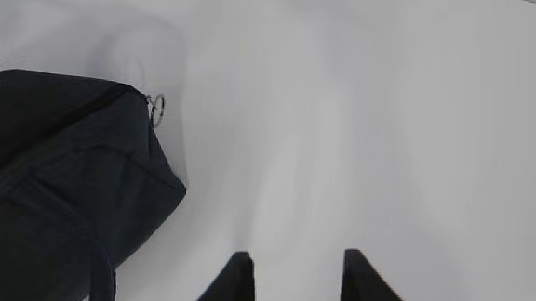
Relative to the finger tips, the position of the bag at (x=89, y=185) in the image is higher.
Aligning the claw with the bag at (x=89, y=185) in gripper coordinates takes 12.9 cm left and 4.9 cm down.
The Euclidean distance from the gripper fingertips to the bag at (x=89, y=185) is 22.3 cm.
